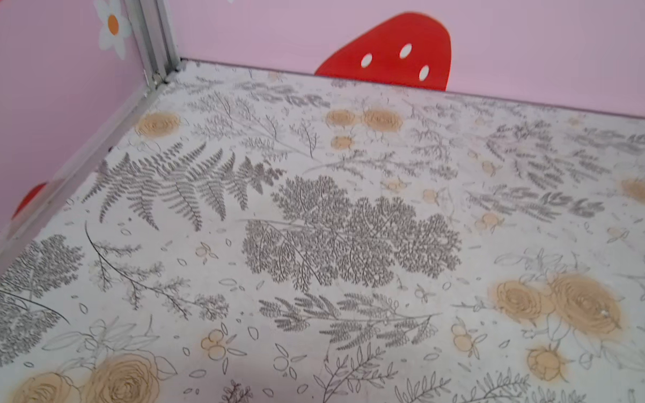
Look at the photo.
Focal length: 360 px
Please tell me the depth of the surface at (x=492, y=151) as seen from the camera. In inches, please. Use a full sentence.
The camera sees the surface at (x=492, y=151) at a depth of 13 in.
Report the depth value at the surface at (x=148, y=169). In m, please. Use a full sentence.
The surface at (x=148, y=169) sits 0.30 m from the camera.
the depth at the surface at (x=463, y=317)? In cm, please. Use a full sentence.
In camera coordinates, the surface at (x=463, y=317) has a depth of 22 cm.
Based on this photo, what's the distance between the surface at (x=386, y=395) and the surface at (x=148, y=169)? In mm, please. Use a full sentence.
The surface at (x=148, y=169) lies at a distance from the surface at (x=386, y=395) of about 249 mm.
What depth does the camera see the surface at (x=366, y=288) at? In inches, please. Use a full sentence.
Along the camera's viewing axis, the surface at (x=366, y=288) is 9 in out.
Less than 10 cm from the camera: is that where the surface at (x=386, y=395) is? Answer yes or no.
No.
